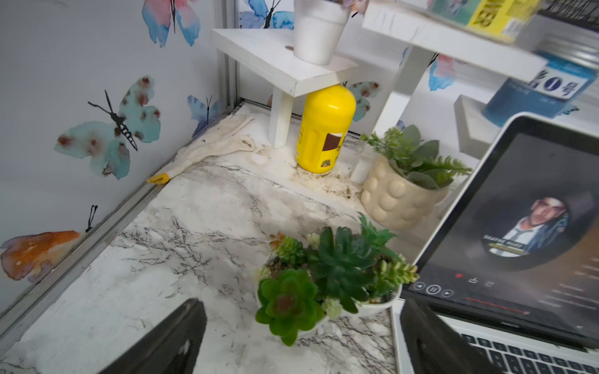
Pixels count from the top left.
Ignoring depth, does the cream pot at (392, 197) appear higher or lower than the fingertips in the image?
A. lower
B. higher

B

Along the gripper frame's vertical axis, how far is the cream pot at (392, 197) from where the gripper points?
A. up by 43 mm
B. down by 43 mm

B

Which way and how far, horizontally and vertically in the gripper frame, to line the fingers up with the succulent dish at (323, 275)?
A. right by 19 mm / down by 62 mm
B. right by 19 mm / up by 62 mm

A

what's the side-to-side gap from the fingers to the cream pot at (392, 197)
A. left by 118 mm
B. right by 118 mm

B

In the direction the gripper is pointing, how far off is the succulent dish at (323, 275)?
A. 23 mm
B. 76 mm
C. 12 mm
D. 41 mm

B

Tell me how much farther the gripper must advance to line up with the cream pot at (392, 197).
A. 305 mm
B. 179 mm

B

